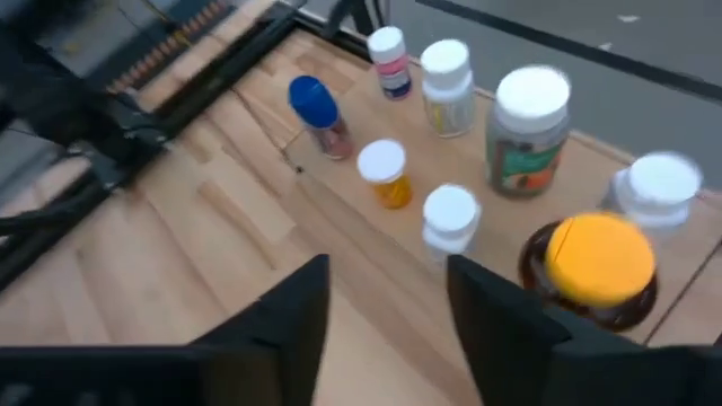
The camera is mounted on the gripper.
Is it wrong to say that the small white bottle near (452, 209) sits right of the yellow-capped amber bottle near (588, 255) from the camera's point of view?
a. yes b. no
a. yes
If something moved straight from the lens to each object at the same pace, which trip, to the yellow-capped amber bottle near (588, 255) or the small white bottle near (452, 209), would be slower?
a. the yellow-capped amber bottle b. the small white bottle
b. the small white bottle
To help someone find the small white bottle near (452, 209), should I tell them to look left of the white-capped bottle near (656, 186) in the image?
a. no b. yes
b. yes
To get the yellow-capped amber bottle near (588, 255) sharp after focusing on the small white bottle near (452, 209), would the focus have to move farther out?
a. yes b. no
b. no
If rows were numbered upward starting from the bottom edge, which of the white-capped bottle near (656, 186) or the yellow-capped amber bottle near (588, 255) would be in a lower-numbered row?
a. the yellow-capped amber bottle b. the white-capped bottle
a. the yellow-capped amber bottle
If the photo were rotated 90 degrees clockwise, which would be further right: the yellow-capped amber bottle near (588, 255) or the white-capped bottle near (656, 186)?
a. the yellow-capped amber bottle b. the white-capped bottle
b. the white-capped bottle
